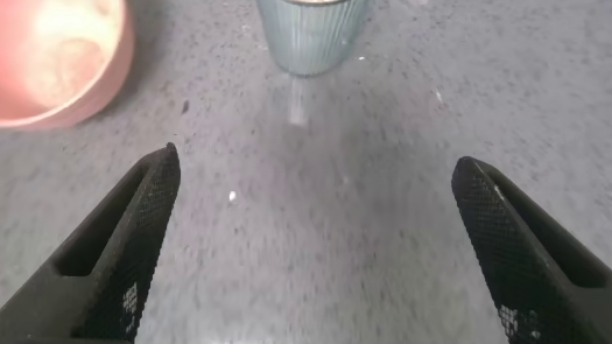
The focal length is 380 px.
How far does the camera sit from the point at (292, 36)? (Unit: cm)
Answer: Roughly 26.0 cm from the viewpoint.
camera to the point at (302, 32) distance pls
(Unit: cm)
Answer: Roughly 25.0 cm.
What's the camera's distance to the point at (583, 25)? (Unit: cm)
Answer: Roughly 34.3 cm from the viewpoint.
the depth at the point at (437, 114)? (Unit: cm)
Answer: That's 32.1 cm.
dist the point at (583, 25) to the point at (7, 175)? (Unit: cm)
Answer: Looks like 50.6 cm.
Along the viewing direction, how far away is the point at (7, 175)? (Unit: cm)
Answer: Roughly 29.6 cm.
